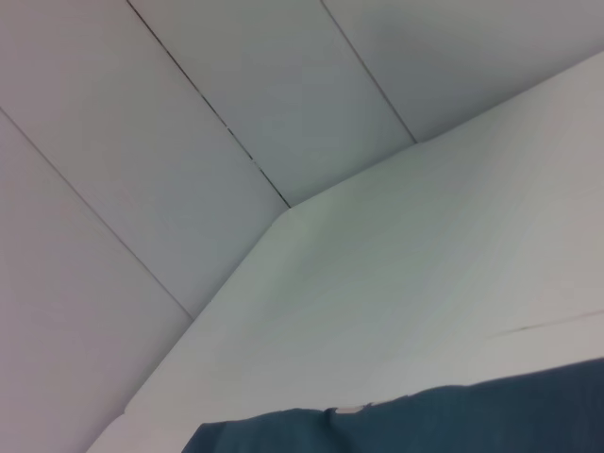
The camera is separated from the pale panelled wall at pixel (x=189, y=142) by 1.199 metres.
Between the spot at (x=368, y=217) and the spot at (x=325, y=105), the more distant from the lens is the spot at (x=325, y=105).
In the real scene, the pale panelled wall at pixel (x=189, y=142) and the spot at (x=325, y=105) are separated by 0.297 metres, point to point.
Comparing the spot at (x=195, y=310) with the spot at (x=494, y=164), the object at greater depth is the spot at (x=195, y=310).
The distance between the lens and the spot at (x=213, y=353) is 0.869 metres.
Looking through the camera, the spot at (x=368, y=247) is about 0.809 metres away.
